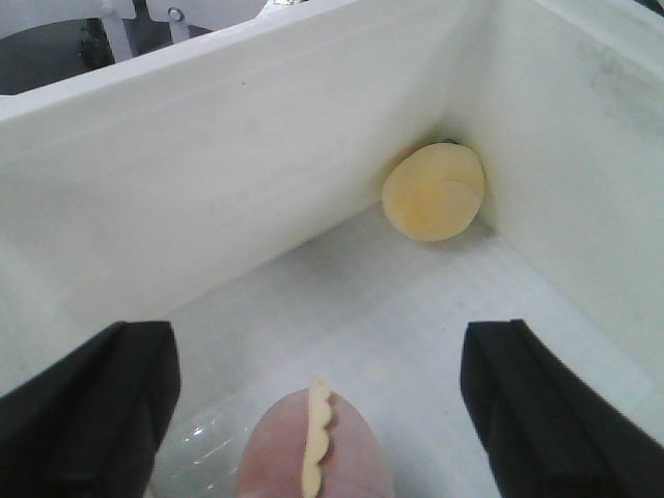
I'd like to know which is nearer the camera: point [389, 19] or point [76, 480].
Answer:
Point [76, 480].
I'd like to know which is nearer the camera: point [112, 197] or point [76, 439].
Answer:
Point [76, 439].
I'd like to know which is nearer the camera: point [23, 435] or point [51, 360].
Answer:
Point [23, 435].
Judging from the image, how far is point [194, 143] from point [112, 197] in cm?
Answer:
5.2 cm.
camera to point [194, 143] distance pls
Answer in cm.
Answer:
28.1 cm.
